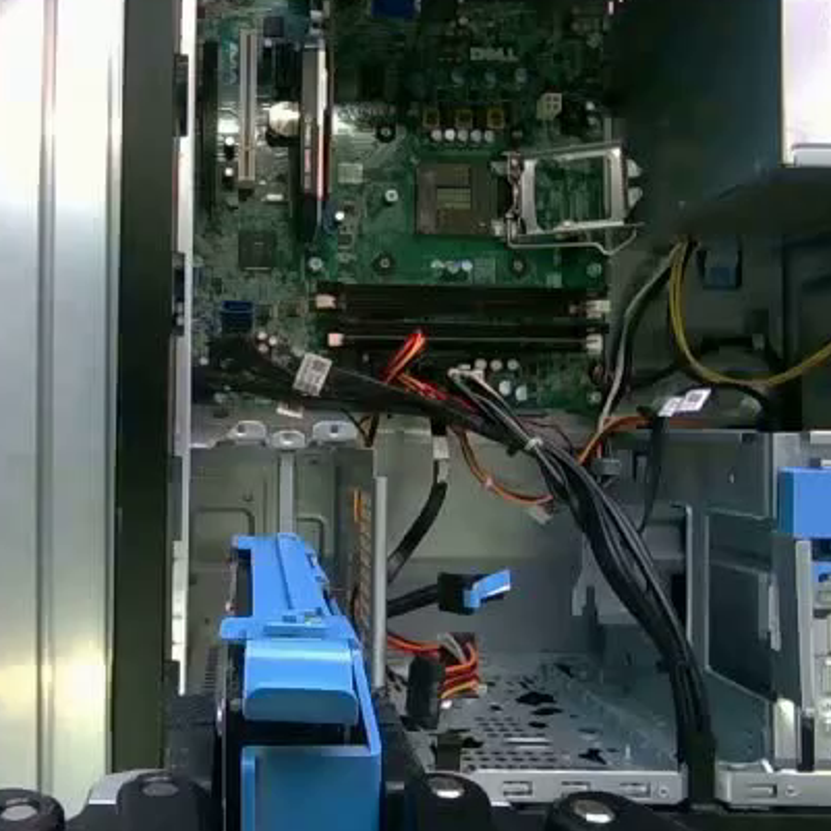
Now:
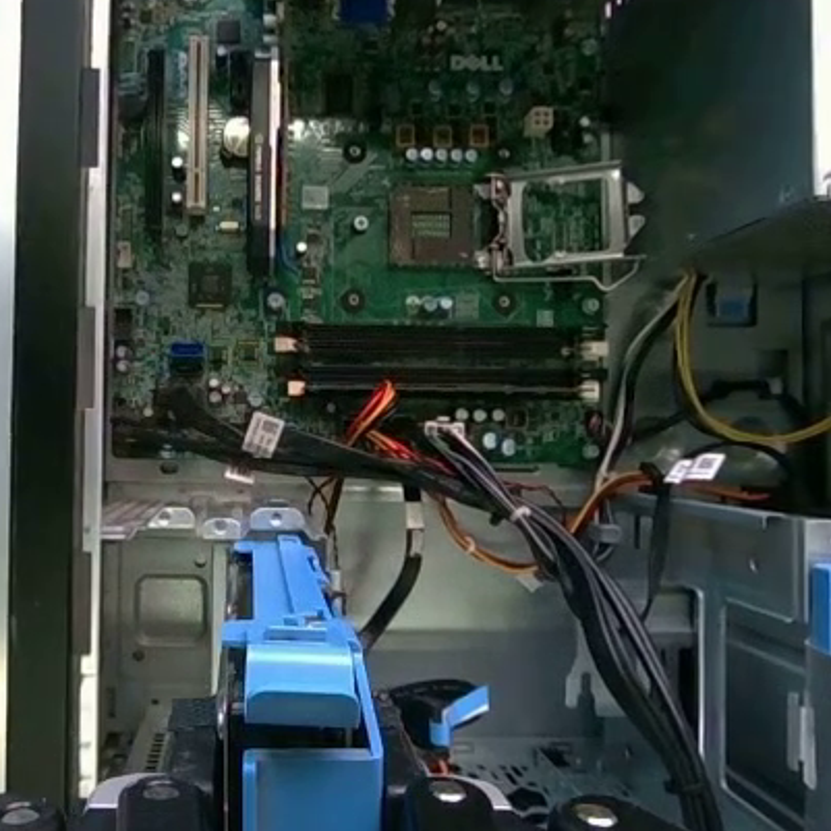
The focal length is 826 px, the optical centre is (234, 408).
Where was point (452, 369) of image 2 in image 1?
[472, 325]
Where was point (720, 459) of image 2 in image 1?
[706, 393]
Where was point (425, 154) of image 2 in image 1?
[448, 134]
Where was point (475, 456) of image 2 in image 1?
[494, 396]
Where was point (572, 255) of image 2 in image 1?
[578, 224]
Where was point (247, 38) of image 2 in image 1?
[290, 32]
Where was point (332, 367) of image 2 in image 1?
[366, 323]
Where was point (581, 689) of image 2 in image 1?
[585, 601]
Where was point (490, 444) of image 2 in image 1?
[505, 391]
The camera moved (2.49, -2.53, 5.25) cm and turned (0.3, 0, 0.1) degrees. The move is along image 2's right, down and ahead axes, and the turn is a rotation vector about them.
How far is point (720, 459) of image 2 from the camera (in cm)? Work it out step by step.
Same point in image 1: (706, 393)
Lens distortion: small
Corrected for the turn = (706, 393) rotated by (-0.3, 0, -0.1) degrees = (706, 397)
Shift in y = 397 − 459 = -62 px
Pixels from centre = 397 − 408 = -11 px
Depth = (focal length × move down − pixels from centre × move ahead) / shift = (826 × (-2.53) − (-11) × 5.25) / (-62) = (-2089.78 − (-57.75)) / (-62) = -2032.03 / (-62) = 32.8 cm
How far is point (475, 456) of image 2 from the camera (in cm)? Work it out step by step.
Same point in image 1: (494, 396)
Lens distortion: small
Corrected for the turn = (494, 396) rotated by (-0.3, 0, -0.1) degrees = (494, 400)
Shift in y = 400 − 456 = -56 px
Pixels from centre = 400 − 408 = -8 px
Depth = (focal length × move down − pixels from centre × move ahead) / shift = (826 × (-2.53) − (-8) × 5.25) / (-56) = (-2089.78 − (-42)) / (-56) = -2047.78 / (-56) = 36.6 cm
